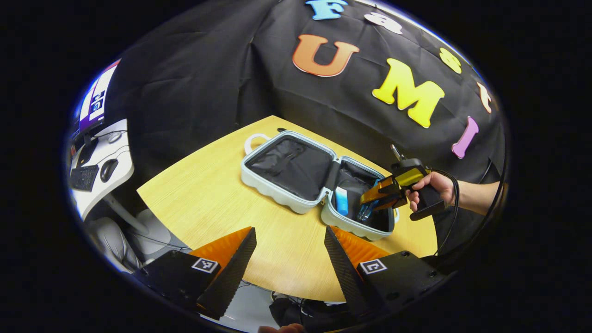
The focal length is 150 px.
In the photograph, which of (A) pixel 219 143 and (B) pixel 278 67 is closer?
(A) pixel 219 143

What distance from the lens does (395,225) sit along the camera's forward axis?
0.402 meters

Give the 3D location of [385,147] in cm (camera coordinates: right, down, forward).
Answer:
(47.0, -12.4, 65.3)

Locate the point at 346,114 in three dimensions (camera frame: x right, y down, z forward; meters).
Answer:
(0.248, -0.294, 0.639)

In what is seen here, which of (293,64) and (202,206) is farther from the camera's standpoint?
(293,64)

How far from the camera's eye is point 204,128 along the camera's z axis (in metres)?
0.698

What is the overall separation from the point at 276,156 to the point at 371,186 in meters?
0.392

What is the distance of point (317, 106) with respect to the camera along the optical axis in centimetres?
66.7

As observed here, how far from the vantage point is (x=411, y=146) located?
582 millimetres

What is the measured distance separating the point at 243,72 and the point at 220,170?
0.646 m

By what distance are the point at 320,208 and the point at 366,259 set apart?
0.305m

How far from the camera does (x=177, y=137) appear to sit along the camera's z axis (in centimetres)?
59.5

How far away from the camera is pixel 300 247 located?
0.904 ft

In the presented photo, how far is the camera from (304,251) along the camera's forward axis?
269 millimetres

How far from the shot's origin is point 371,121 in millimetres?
606

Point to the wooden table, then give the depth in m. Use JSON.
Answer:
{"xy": [208, 203], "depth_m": 0.281}

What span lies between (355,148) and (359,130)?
0.377 ft

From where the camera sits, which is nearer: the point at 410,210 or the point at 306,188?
the point at 306,188
